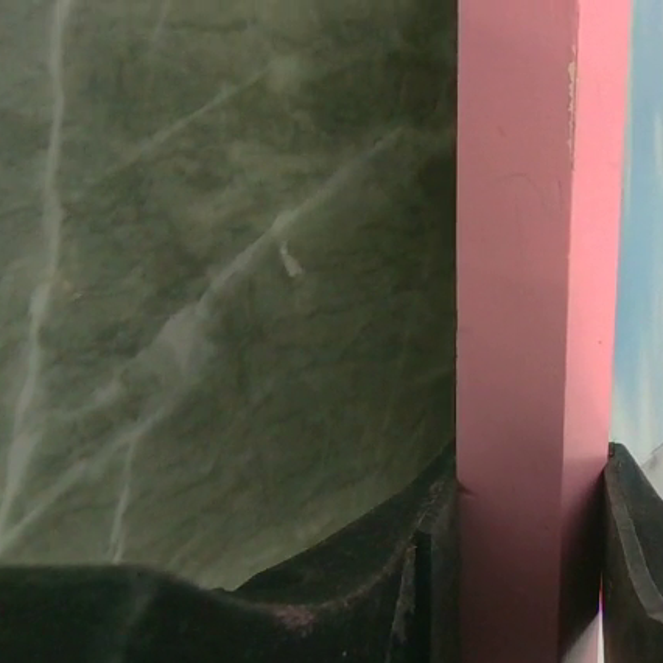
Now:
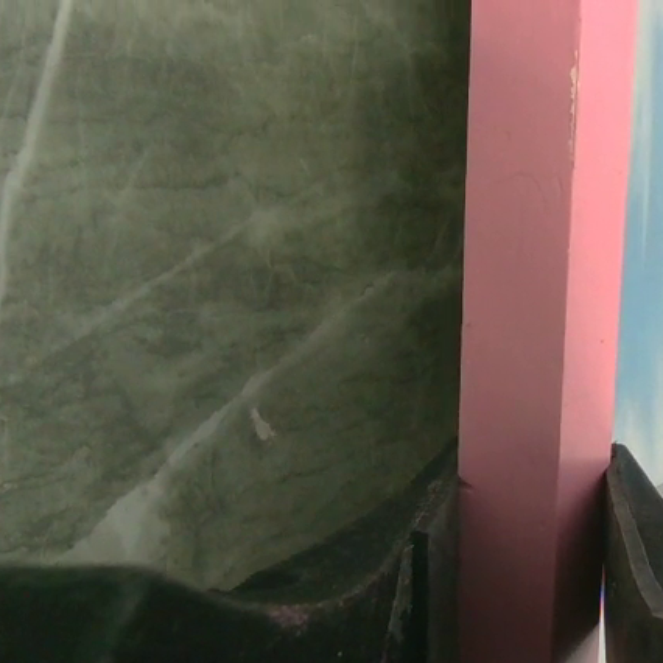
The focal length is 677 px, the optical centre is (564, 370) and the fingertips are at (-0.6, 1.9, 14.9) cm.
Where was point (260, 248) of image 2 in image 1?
[280, 94]
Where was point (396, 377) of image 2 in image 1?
[407, 230]
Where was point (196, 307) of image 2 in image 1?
[227, 145]
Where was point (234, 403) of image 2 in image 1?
[265, 239]
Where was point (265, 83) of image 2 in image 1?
out of view
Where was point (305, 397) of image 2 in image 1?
[327, 240]
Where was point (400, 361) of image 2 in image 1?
[411, 215]
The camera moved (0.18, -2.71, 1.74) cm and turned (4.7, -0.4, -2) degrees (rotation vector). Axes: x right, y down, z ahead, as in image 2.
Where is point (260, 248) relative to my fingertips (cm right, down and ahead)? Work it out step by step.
In image 1: (280, 94)
Lens distortion: small
With the camera's turn undone = (280, 94) rotated by (-4.7, 0.4, 2) degrees = (302, 148)
Shift in y = 148 - 248 = -100 px
Pixels from centre = 148 - 370 = -222 px
Depth = (focal length * move down - pixels from centre * move ahead) / shift = (677 * (-2.71) - (-222) * 1.74) / (-100) = (-1834.67 - (-386.28)) / (-100) = -1448.39 / (-100) = 14.5 cm
Right of the camera = (x - centre x) * depth / focal length = (260 - 564) * 14.5 / 677 = -6.5 cm
Down from the camera = (y - centre y) * depth / focal length = (248 - 370) * 14.5 / 677 = -2.6 cm
Offset = (right, down, depth) - fingertips = (-6.5, -2.6, 14.5) - (-0.6, 1.9, 14.9) = (-5.9, -4.5, -0.4) cm
Between the fingers? no
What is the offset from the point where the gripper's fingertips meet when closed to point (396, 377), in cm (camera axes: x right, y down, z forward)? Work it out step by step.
In image 1: (407, 230)
Lens distortion: small
With the camera's turn undone = (407, 230) rotated by (-4.7, 0.4, 2) degrees = (418, 282)
Shift in y = 282 - 377 = -95 px
Pixels from centre = 282 - 370 = -88 px
Depth = (focal length * move down - pixels from centre * move ahead) / shift = (677 * (-2.71) - (-88) * 1.74) / (-95) = (-1834.67 - (-153.12)) / (-95) = -1681.55 / (-95) = 17.7 cm
Right of the camera = (x - centre x) * depth / focal length = (396 - 564) * 17.7 / 677 = -4.4 cm
Down from the camera = (y - centre y) * depth / focal length = (377 - 370) * 17.7 / 677 = 0.2 cm
Offset = (right, down, depth) - fingertips = (-4.4, 0.2, 17.7) - (-0.6, 1.9, 14.9) = (-3.8, -1.7, 2.8) cm
Between the fingers? no
